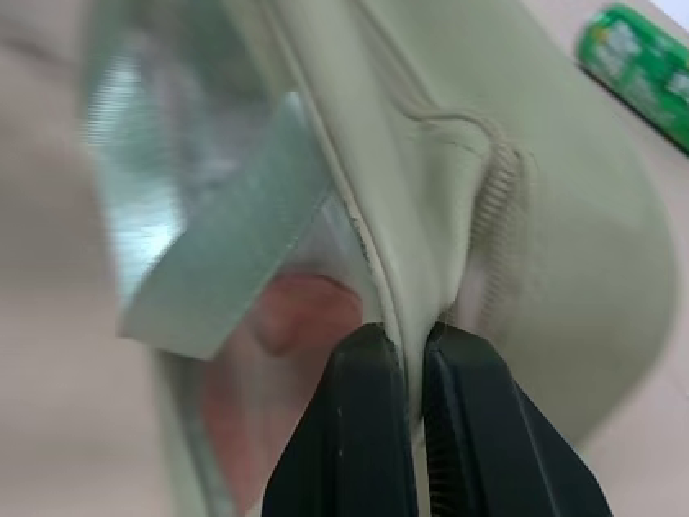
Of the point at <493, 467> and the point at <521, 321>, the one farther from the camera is the point at <521, 321>.
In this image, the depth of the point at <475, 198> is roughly 0.11m.
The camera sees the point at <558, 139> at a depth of 0.12m.
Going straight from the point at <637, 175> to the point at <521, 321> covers 0.04m.
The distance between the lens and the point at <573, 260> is 0.11m.
